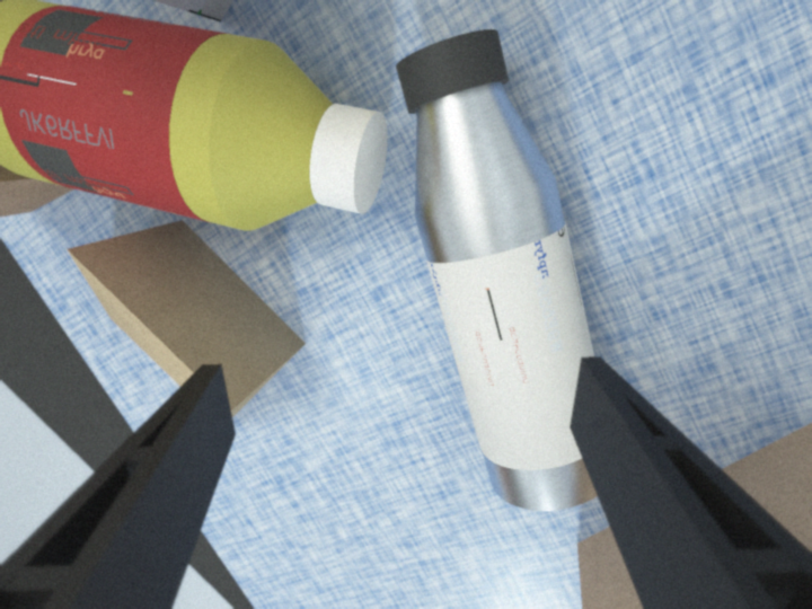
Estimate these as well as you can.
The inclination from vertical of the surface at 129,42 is 42 degrees.
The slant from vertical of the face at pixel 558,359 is 56 degrees.
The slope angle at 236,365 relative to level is 90 degrees.
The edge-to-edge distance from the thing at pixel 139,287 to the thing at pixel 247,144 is 1.2 centimetres.
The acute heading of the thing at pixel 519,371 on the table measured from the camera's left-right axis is 73 degrees.
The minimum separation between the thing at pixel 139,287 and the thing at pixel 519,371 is 6.6 centimetres.
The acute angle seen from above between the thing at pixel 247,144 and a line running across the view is 10 degrees.
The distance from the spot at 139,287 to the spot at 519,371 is 12.5 centimetres.
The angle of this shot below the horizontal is 67 degrees.
